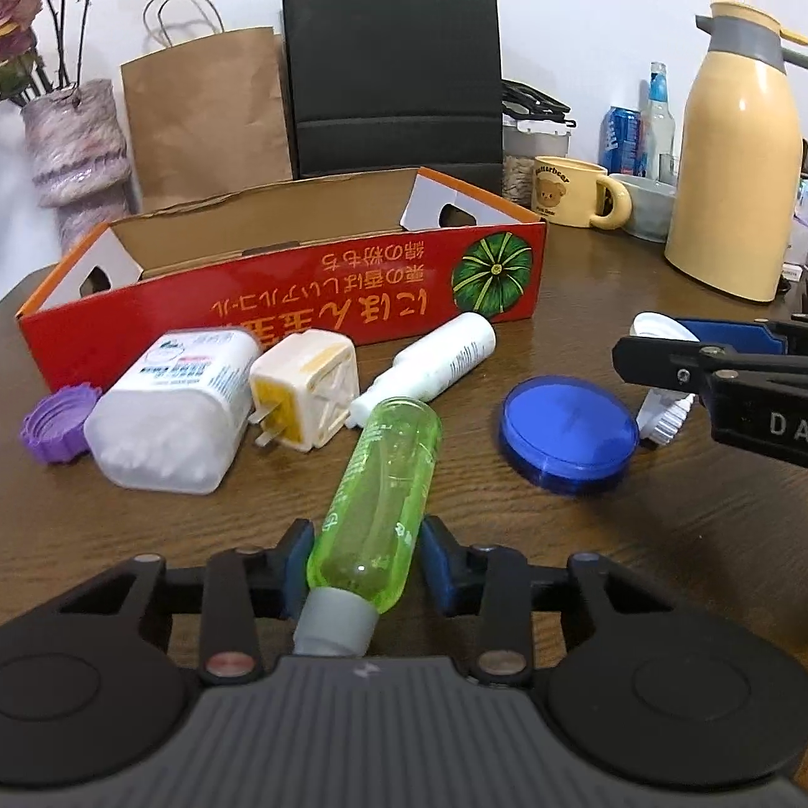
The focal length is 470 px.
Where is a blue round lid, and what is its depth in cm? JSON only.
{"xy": [570, 429], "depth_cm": 19.5}
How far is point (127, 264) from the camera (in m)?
0.394
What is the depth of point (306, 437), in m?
0.209
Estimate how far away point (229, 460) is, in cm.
19.7
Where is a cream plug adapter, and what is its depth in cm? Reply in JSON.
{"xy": [303, 386], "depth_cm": 19.3}
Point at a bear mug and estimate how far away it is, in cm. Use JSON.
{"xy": [570, 190], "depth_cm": 47.3}
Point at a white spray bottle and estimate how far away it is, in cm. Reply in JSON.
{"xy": [434, 367], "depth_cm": 22.5}
